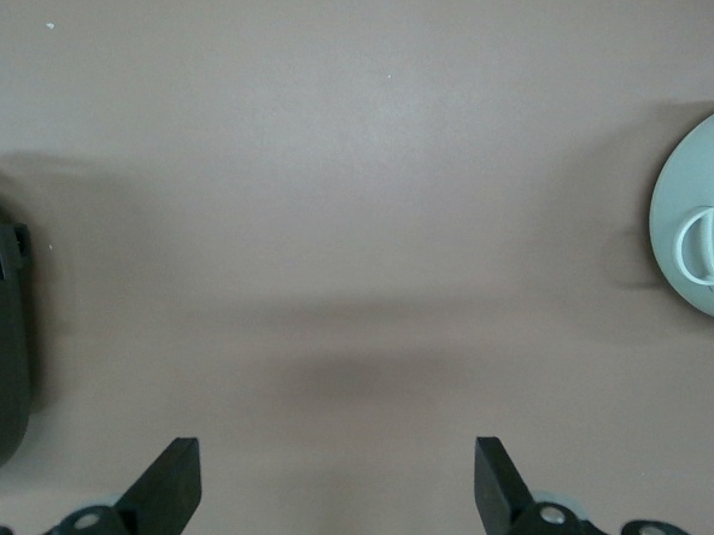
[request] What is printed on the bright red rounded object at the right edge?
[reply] The rounded object at the right edge is pale mint green, not bright red.
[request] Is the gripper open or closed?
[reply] The gripper is open.
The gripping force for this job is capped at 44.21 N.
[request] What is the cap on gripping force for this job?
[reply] 44.21 N
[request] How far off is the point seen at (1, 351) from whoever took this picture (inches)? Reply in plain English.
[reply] The distance from the camera to the point seen at (1, 351) is 20.2 inches.
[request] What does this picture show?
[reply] A mostly empty greyish-beige surface is seen between two black gripper fingers, with a pale mint rounded object with a loop at the right edge and a dark object at the left edge.
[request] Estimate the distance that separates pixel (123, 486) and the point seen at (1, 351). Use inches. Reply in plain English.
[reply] Straight-line distance, pixel (123, 486) to the point seen at (1, 351): 8.9 inches.
